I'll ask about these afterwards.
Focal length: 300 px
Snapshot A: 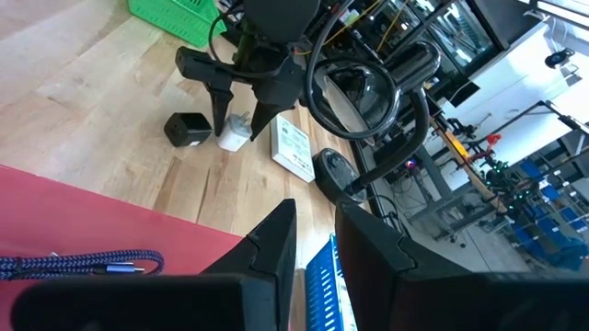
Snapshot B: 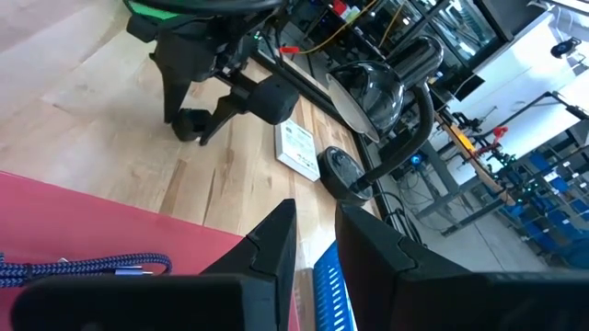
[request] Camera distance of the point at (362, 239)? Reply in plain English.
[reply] The camera is separated from the point at (362, 239) by 3.1 inches.
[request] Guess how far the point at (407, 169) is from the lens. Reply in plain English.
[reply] The camera sees the point at (407, 169) at a depth of 137.9 inches.
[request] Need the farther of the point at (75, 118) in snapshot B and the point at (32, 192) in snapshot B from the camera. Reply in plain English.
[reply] From the camera's viewpoint, the farther of the point at (75, 118) in snapshot B and the point at (32, 192) in snapshot B is the point at (75, 118) in snapshot B.
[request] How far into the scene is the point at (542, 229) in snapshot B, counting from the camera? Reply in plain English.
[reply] Seen from the camera, the point at (542, 229) in snapshot B lies at a depth of 148.0 inches.
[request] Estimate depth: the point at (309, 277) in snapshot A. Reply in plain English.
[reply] The point at (309, 277) in snapshot A has a depth from the camera of 13.8 inches.
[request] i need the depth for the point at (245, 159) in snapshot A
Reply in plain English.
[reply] The point at (245, 159) in snapshot A appears at a camera distance of 16.6 inches.
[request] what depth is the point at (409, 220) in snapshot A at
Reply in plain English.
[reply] The point at (409, 220) in snapshot A sits 122.3 inches from the camera.
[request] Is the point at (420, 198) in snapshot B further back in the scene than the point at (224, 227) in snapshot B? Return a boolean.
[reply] true
